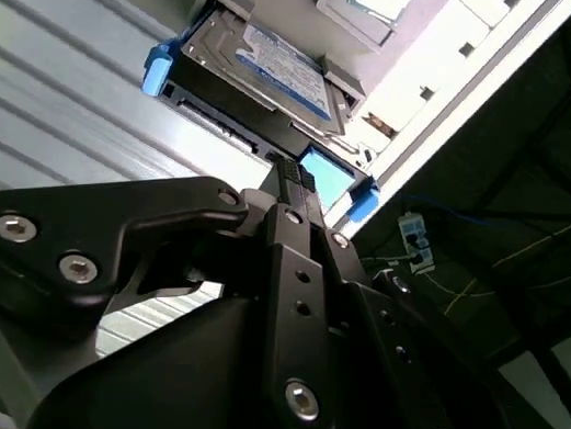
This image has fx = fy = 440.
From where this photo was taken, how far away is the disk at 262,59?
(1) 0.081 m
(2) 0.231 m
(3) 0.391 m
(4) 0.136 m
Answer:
2
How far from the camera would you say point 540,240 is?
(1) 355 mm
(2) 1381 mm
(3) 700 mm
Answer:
2
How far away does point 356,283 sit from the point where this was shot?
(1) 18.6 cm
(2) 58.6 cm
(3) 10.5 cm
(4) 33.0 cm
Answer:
3
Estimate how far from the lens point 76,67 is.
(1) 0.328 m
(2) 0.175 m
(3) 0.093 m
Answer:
1
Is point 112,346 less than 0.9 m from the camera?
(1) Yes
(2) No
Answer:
1
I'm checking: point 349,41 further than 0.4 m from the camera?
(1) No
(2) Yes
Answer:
1
